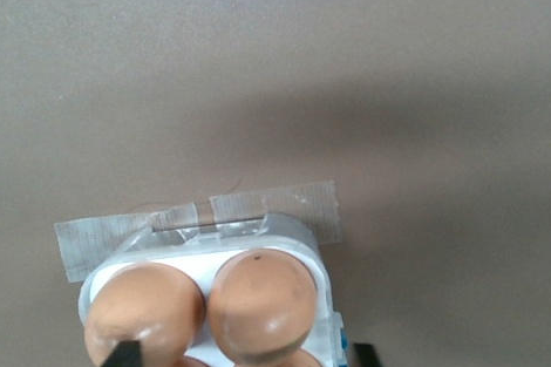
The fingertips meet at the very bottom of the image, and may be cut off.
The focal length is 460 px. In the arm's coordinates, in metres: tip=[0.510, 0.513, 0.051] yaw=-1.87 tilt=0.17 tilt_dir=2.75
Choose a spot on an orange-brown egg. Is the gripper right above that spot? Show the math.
Orange-brown egg: pixel (150, 303)
Going straight down, the gripper lands at: (249, 361)
Error right in the image ≈ -0.036 m
Error up in the image ≈ 0.018 m
Image right, in the arm's axes = (cos(yaw), sin(yaw)) = (cos(-1.87), sin(-1.87)) = (-0.295, -0.956)
Image up, in the arm's axes = (-sin(yaw), cos(yaw)) = (0.956, -0.295)
Move = error right · image right + error up · image up = -0.036 · (-0.295, -0.956) + 0.018 · (0.956, -0.295) = (0.028, 0.029) m
New position = tip + move = (0.510, 0.513) + (0.028, 0.029) = (0.538, 0.542) m
Length of the move = √(0.028² + 0.029²) = 0.040 m
Lined up (within 0.02 m)? 0.040 ≥ 0.02, so no
